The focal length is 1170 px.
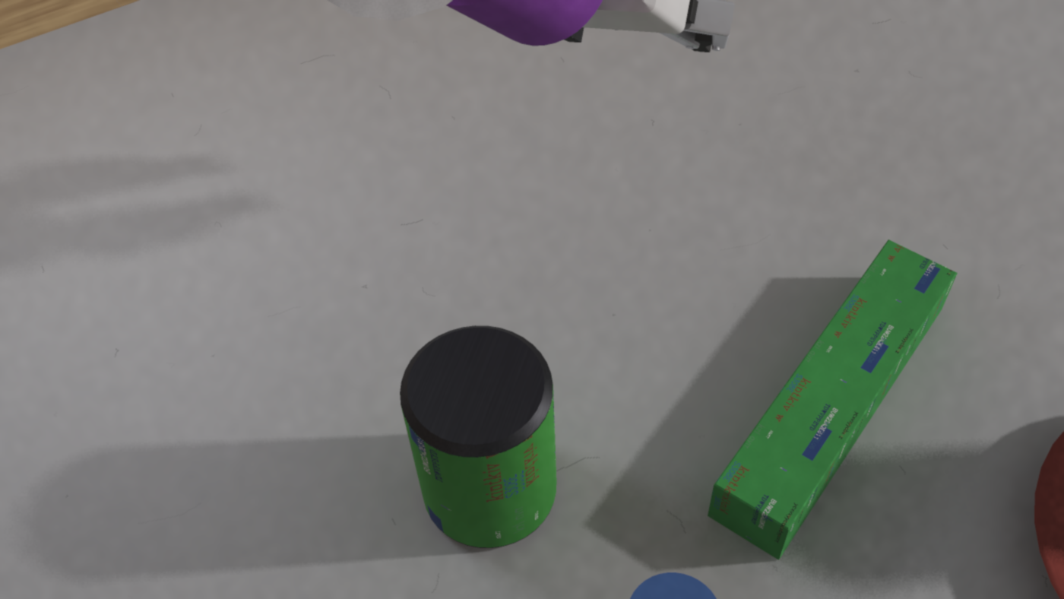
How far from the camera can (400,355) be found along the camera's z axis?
70.6 cm

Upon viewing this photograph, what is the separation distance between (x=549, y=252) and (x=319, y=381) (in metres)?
0.166

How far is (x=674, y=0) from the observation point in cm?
56.8

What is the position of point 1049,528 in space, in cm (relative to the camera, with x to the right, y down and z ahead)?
(26.6, 11.8, 60.4)

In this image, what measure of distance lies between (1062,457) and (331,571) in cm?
39.5

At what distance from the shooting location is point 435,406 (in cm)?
55.6

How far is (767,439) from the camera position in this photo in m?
0.621

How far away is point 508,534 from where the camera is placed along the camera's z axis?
617 millimetres

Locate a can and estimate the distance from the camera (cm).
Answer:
(482,434), 54.6 cm

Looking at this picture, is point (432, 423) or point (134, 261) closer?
point (432, 423)

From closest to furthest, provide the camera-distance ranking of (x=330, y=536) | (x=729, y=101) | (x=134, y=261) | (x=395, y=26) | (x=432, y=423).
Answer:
(x=432, y=423)
(x=330, y=536)
(x=134, y=261)
(x=729, y=101)
(x=395, y=26)

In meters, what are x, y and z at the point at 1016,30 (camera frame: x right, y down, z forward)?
(0.353, -0.196, 0.855)

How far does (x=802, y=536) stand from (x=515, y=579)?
0.510 ft

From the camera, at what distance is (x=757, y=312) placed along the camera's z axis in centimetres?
71.6

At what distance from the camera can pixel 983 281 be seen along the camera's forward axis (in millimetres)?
724

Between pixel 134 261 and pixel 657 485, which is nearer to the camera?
pixel 657 485

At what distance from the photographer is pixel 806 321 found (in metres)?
0.711

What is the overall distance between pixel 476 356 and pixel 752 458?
15.9cm
